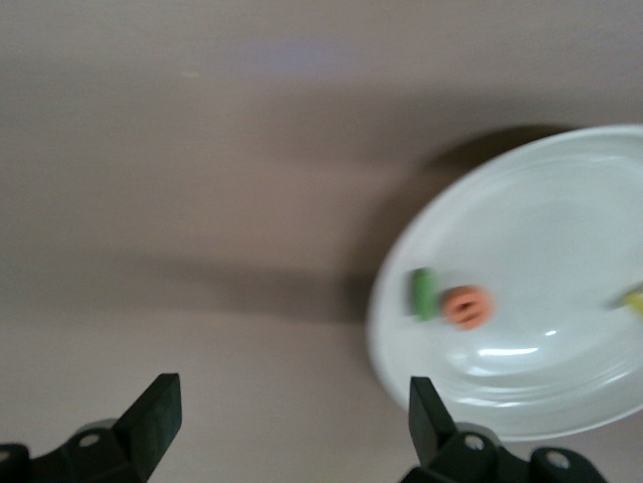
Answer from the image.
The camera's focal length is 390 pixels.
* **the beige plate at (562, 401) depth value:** 25.4 centimeters
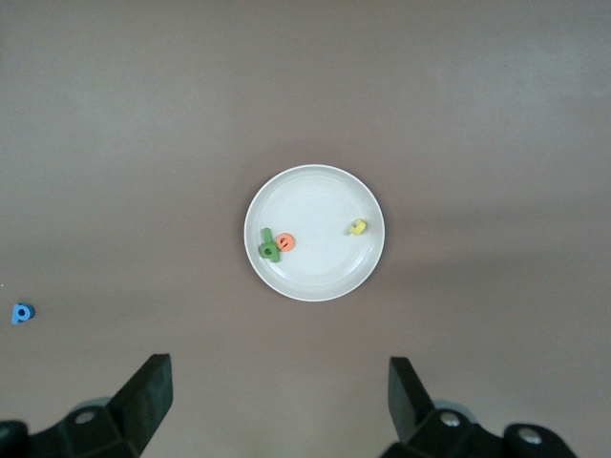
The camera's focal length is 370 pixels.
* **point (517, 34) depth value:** 49.1 centimeters
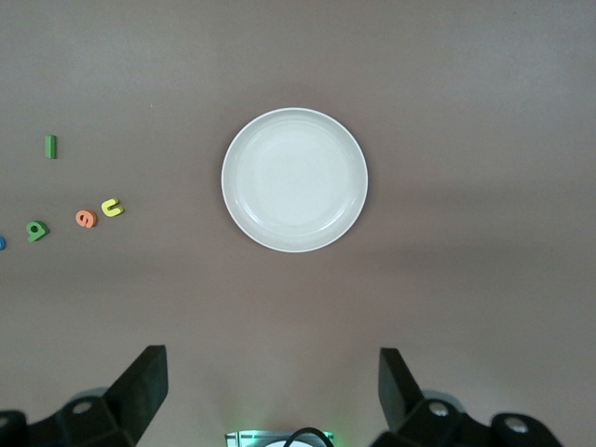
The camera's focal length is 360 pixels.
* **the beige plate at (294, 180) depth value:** 50.8 centimeters
